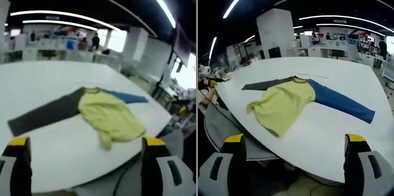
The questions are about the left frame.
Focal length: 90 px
What depth would a depth sensor at the camera report for the surface at (32, 108)?
13.7 inches.
Work out how far the surface at (76, 131) is from the camera's viewpoint.
13.2 inches.
Quick one: the dark sleeve at (44, 114) or the surface at (103, 55), which is farther out from the camera?
The surface at (103, 55).
Could you estimate how far the surface at (64, 79) is from the camera?
25.9 inches.
Can you tell how far the surface at (99, 66) is from the camera?
48.7 inches.
Distance from the dark sleeve at (44, 114) to the surface at (64, 79)?
15.0 inches.
What depth does the camera see the surface at (135, 158) at?
12.2 inches.
